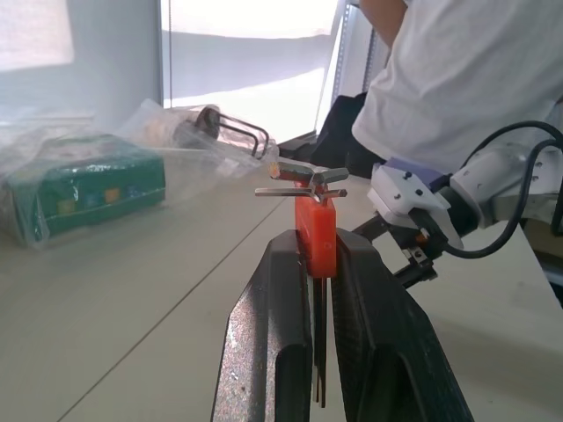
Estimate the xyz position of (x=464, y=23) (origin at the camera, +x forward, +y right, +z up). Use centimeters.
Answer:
(62.0, 32.7, 35.1)

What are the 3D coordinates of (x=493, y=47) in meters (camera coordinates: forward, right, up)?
(0.616, 0.378, 0.306)

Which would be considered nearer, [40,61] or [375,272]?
[375,272]

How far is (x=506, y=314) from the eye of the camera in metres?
0.373

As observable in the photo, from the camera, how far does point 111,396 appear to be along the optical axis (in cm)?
24.3

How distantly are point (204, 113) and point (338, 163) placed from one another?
1.119 feet

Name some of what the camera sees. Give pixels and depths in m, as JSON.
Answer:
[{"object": "white shirt", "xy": [476, 79], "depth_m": 0.636}, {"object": "small red-orange clip block", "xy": [315, 234], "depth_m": 0.082}]

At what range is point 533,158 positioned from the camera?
0.270m

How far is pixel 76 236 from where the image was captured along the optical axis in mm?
407

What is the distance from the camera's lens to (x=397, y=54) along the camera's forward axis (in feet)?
2.371

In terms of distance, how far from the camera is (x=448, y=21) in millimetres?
633

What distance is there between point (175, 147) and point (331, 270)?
0.583m

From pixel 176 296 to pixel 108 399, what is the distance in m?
0.113

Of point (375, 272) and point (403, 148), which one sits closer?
point (375, 272)

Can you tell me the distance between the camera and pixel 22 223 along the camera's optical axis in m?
0.364

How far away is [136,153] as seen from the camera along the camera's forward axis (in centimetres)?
46.8

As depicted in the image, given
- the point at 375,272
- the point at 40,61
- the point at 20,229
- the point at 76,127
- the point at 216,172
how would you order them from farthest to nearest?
the point at 40,61 > the point at 216,172 > the point at 76,127 > the point at 20,229 > the point at 375,272
